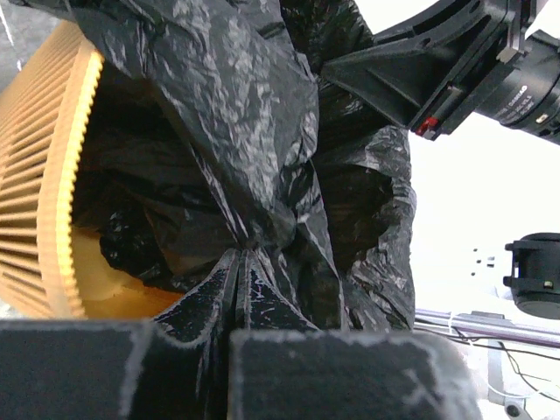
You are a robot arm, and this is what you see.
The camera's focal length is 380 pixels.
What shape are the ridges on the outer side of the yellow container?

Long, thin, parallel ribs

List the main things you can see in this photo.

Black plastic bag, yellow ribbed container, black robot gripper parts, cables

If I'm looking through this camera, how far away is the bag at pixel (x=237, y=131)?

About 11.5 cm

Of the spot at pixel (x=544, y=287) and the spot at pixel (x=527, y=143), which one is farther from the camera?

The spot at pixel (x=527, y=143)

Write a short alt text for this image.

A crumpled black plastic bag hangs in and over a yellow ribbed bin, with black robotic equipment nearby.

